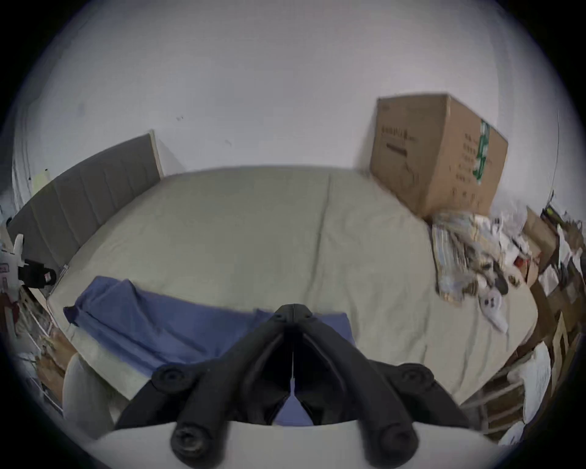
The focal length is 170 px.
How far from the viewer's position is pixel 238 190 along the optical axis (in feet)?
2.324

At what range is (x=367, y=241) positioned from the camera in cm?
45.0

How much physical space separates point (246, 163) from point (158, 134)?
28.38 inches

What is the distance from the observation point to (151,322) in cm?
22.5

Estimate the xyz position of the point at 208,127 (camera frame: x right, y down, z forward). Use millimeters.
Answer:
(-535, -678, 877)

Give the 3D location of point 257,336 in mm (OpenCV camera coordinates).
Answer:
(-17, 49, 74)

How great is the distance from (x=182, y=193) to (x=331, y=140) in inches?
35.16

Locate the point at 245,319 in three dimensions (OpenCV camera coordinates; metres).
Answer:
(-0.080, 0.144, 0.267)

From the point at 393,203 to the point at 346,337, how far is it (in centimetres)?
60.5

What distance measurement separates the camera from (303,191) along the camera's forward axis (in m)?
0.699

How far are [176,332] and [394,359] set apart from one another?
14.48 inches

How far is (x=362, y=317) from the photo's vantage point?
275 mm

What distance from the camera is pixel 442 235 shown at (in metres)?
0.432

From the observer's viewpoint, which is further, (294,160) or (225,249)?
(294,160)

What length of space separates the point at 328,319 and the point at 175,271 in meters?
0.349

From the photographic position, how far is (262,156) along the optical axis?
101.4 centimetres

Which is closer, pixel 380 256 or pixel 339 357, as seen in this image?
pixel 339 357

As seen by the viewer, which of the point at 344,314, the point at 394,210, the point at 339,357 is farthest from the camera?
the point at 394,210

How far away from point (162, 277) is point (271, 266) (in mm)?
266

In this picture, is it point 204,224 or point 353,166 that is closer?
point 204,224

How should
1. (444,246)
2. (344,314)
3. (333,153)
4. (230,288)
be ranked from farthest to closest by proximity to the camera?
1. (333,153)
2. (444,246)
3. (230,288)
4. (344,314)

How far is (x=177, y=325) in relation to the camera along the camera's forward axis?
0.236m

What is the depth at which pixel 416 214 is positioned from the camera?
0.578 metres
